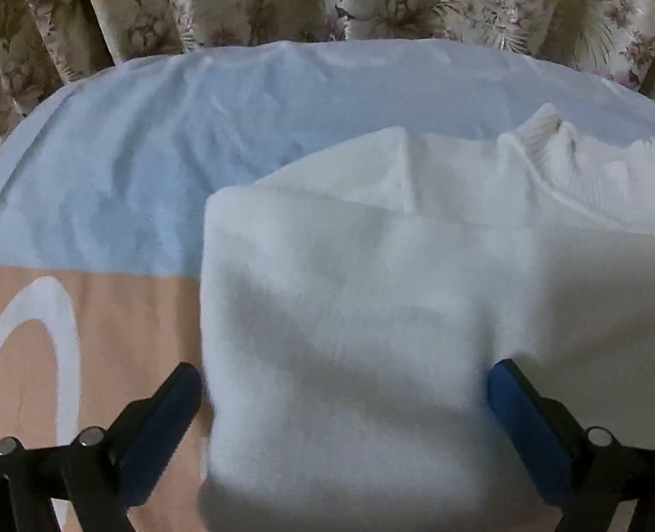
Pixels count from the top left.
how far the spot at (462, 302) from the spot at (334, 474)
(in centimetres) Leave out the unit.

7.3

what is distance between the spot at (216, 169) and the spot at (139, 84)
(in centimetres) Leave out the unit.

14.3

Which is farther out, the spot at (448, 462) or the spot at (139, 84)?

spot at (139, 84)

